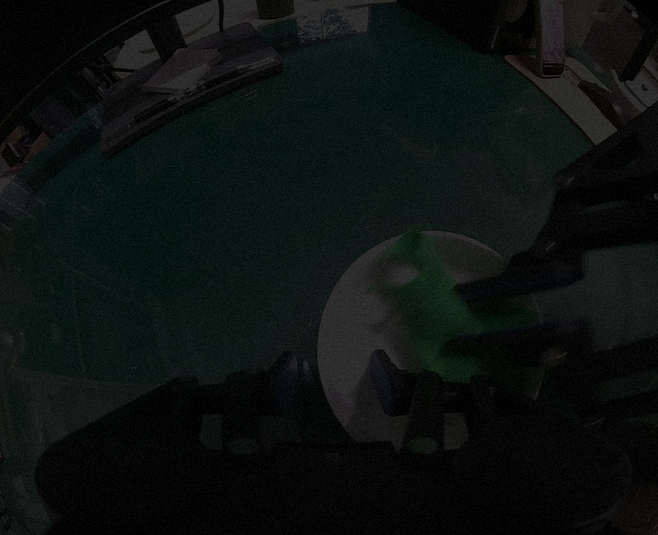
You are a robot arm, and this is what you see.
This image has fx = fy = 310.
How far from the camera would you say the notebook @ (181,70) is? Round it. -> It's 25 centimetres away.
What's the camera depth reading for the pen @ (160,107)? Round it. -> 24 centimetres or so.
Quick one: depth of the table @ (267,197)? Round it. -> The camera is 21 centimetres from the table @ (267,197).
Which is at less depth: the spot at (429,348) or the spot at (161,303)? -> The spot at (429,348) is in front.
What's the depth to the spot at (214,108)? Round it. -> About 25 centimetres.
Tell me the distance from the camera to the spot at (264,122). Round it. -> Depth: 24 centimetres.
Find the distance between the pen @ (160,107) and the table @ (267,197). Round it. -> 18 centimetres or so.
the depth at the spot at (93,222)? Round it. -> I'd say 22 centimetres.
